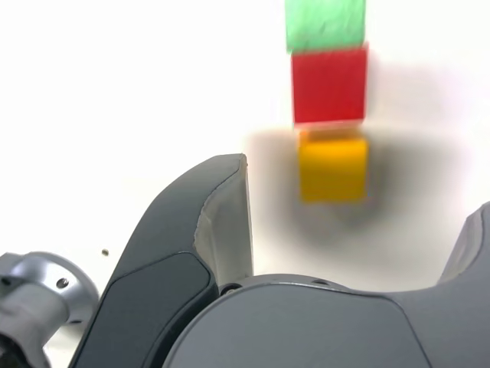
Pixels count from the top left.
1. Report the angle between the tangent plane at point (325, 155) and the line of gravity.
86 degrees
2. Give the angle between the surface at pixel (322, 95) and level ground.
2 degrees
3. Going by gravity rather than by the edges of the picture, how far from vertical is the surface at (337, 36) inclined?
88 degrees
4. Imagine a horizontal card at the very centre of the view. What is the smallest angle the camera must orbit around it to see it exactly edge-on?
62 degrees
